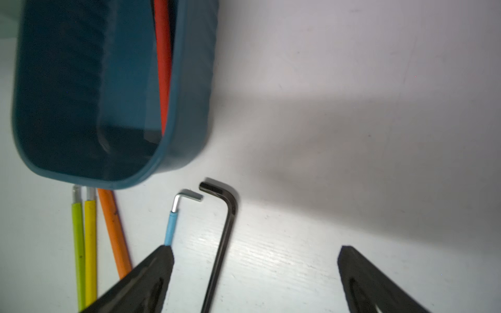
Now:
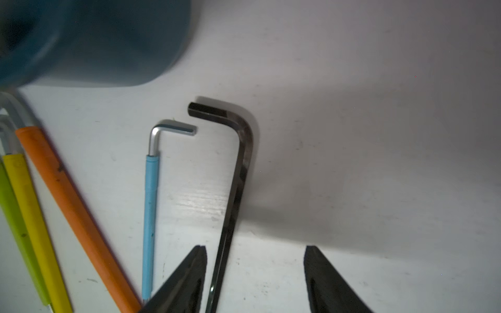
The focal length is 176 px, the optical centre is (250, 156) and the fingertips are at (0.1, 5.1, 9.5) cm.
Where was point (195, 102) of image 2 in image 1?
[203, 182]
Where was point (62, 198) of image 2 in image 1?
[113, 234]
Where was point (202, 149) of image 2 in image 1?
[205, 211]
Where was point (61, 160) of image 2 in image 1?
[117, 208]
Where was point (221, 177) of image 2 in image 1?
[215, 231]
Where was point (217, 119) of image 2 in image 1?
[216, 194]
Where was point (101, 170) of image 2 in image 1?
[140, 217]
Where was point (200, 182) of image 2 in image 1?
[202, 233]
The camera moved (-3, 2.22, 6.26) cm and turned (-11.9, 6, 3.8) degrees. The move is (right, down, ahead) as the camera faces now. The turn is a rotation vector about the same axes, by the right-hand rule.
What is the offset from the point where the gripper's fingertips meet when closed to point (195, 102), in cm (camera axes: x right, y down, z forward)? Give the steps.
Match in image 1: (203, 182)
Lens distortion: small, but non-square pixels can throw off triangulation
Depth ~ 10.5 cm
Right of the camera ~ -3.3 cm
Down from the camera ~ -3.0 cm
Offset = (right, down, depth) - fingertips = (-3.3, -3.0, 10.5) - (0.1, 5.1, 9.5) = (-3.4, -8.1, 1.0) cm
Between the fingers? no
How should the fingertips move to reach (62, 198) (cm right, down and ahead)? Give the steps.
Match in image 1: (113, 234)
Lens distortion: small
Without the rotation = (113, 234) rotated by (11.9, -6, -3.8) degrees = (97, 208)
Parallax in x = 97 - 62 = 35 px
Pixels from centre = 97 - 250 = -153 px
Depth = (focal length * move right - pixels from centre * move ahead) / parallax = (176 * (-3) - (-153) * 6.26) / 35 = (-528 - (-957.78)) / 35 = 429.78 / 35 = 12.3 cm
Right of the camera = (x - centre x) * depth / focal length = (62 - 250) * 12.3 / 176 = -13.1 cm
Down from the camera = (y - centre y) * depth / focal length = (198 - 156) * 12.3 / 176 = 2.9 cm
Offset = (right, down, depth) - fingertips = (-13.1, 2.9, 12.3) - (0.1, 5.1, 9.5) = (-13.2, -2.2, 2.8) cm
Between the fingers? no
